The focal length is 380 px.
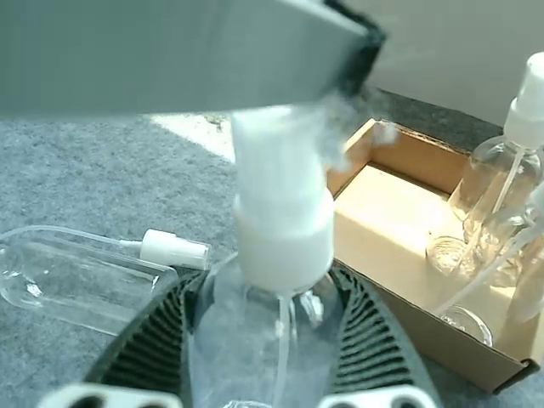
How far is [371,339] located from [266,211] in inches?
1.55

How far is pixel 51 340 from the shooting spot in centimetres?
21.1

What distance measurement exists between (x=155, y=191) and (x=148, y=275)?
80mm

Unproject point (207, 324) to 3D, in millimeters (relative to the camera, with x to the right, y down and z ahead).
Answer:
(-20, 32, 104)

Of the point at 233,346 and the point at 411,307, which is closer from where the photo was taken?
the point at 233,346

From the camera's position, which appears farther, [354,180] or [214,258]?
[354,180]

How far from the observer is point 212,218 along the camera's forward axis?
28.4cm

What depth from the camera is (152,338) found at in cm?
8.8

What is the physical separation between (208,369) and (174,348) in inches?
0.74

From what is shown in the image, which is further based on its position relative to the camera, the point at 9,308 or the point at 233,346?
the point at 9,308

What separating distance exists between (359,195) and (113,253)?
187mm

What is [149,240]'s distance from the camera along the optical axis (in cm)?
23.9

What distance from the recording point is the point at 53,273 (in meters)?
0.241

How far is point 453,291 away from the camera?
0.250 meters

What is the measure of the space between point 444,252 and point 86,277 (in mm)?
241

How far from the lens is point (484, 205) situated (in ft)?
0.763

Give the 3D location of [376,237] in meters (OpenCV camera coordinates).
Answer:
(0.069, 0.024, 0.279)

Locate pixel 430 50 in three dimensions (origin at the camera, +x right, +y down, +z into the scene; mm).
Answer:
(155, -161, 402)

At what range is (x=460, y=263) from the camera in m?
0.267

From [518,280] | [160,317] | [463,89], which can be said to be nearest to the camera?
[160,317]

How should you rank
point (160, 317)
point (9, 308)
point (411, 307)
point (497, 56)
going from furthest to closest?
point (497, 56) > point (9, 308) > point (411, 307) > point (160, 317)

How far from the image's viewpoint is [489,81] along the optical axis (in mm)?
387

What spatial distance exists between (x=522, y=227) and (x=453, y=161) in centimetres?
14.4
